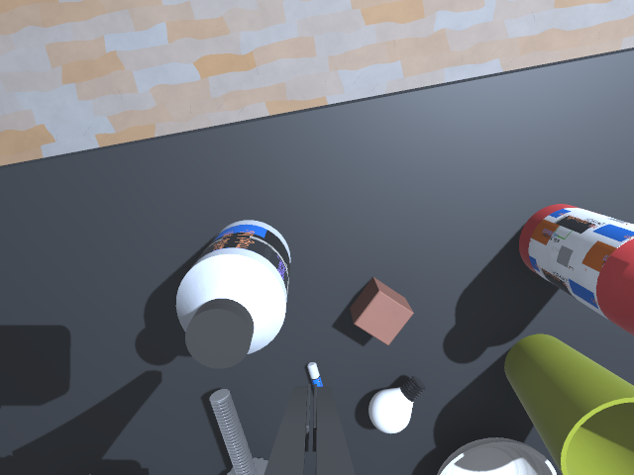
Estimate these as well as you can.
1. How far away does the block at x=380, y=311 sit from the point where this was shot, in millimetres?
313
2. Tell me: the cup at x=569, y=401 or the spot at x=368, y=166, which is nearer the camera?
cup at x=569, y=401
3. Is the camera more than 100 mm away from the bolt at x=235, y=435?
yes
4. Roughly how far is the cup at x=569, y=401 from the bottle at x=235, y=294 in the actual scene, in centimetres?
20.7
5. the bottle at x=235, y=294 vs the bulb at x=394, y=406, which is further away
bulb
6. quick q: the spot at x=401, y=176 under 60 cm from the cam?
yes
